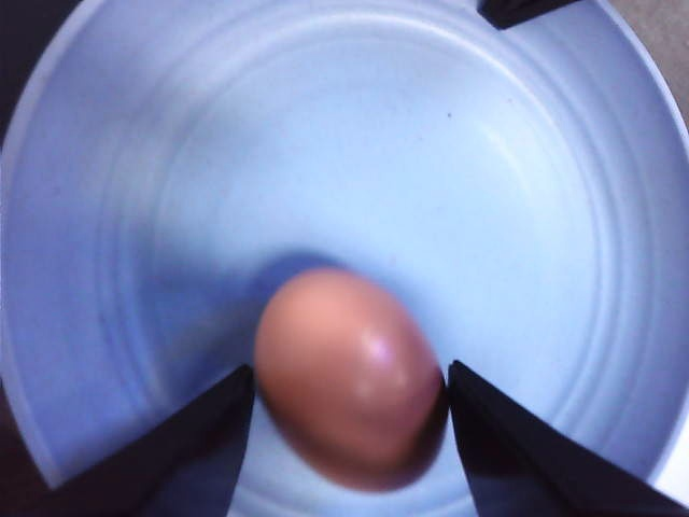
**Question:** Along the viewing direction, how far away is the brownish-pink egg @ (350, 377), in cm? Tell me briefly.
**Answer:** The brownish-pink egg @ (350, 377) sits 10.9 centimetres from the camera.

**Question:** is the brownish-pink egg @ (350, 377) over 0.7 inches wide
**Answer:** yep

